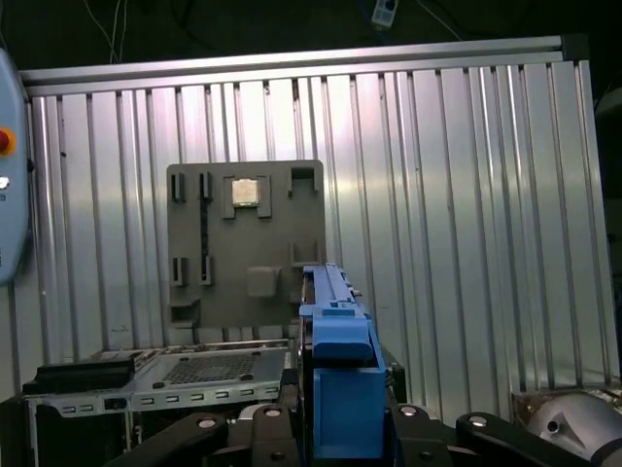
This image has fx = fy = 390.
State how much farther from the camera pixel (219, 142) is than the disk at (339, 369).
Answer: 40.8 cm
Depth reading at pixel (402, 99)?
Answer: 53.4 cm
Work out how far the disk at (339, 369) is from pixel (475, 153).
Answer: 50.1 cm
What's the distance from my viewpoint to pixel (50, 296)?
Answer: 50.9 cm
If I'm looking through this camera, how far away is the small square silver chip at (245, 192)?
Answer: 50.2 cm
Estimate depth: the ribbed aluminium table at (466, 194).
Answer: 53.3 cm
Is it more than 90 cm from the camera to pixel (343, 204)? (yes/no)
Answer: no
